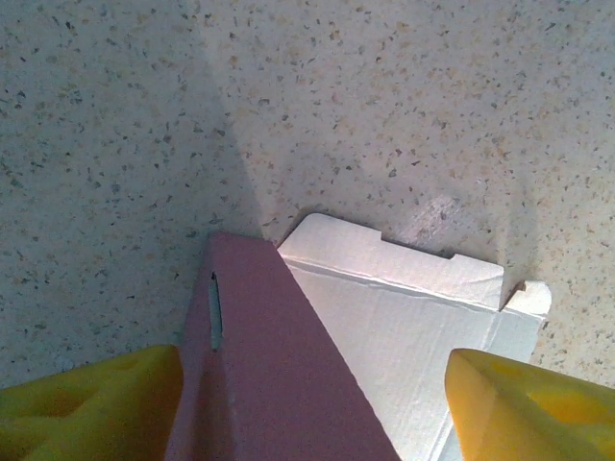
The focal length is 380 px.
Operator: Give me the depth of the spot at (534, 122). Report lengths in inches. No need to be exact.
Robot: 7 inches
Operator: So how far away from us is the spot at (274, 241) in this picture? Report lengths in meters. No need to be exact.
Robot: 0.17 meters
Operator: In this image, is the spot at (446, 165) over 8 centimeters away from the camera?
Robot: yes
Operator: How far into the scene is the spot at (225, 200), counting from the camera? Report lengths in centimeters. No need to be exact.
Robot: 16 centimeters
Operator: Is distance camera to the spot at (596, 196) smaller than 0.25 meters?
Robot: yes
